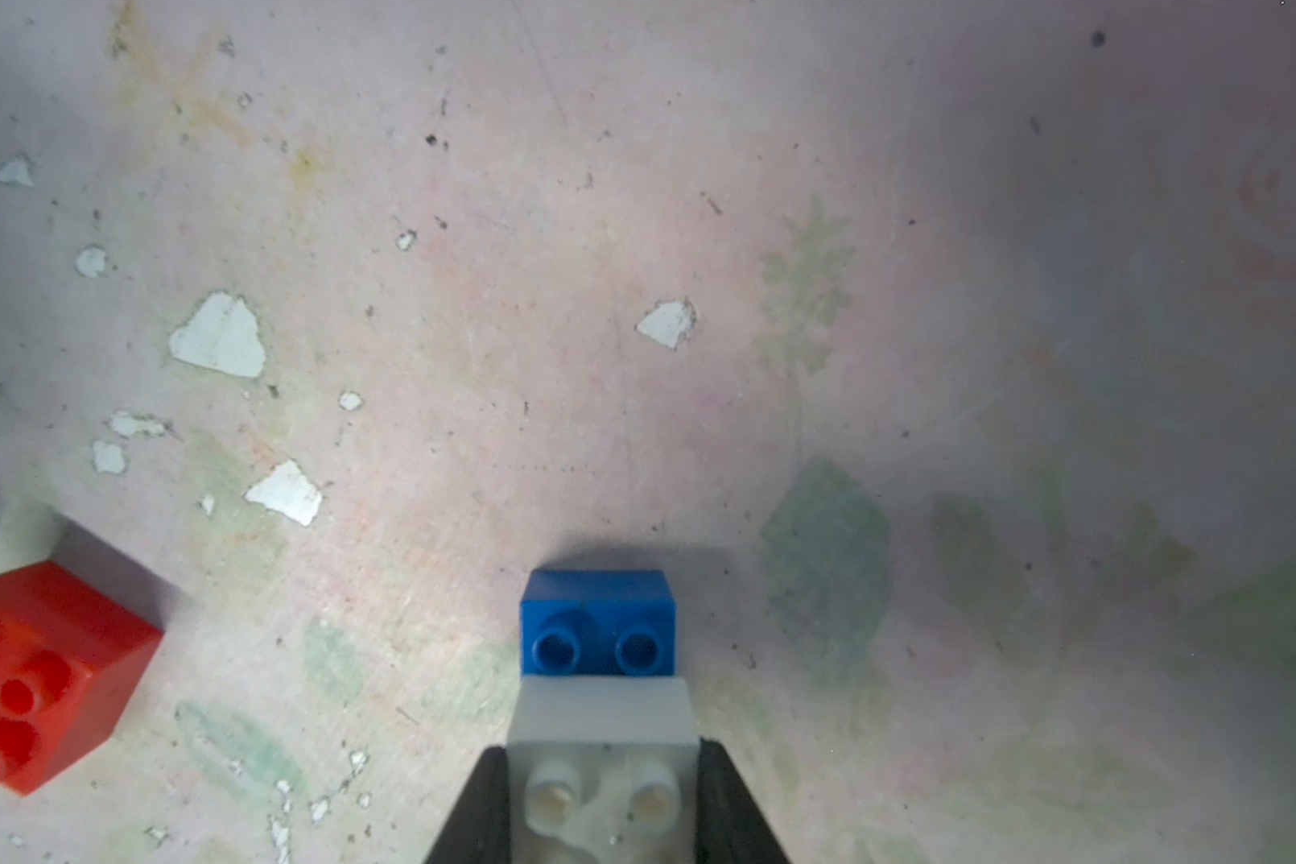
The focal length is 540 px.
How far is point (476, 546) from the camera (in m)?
0.129
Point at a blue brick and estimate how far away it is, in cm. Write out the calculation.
Pixel: (600, 622)
Edges: (521, 622), (675, 623)
Span in pixels = sqrt((675 - 521)^2 + (623 - 622)^2) = 154 px
True span ≈ 3.0 cm
Distance from the camera = focal length * true span / span in pixels = 540 * 3.0 / 154 = 10.5 cm
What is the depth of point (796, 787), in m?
0.135
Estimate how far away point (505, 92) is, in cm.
11.9
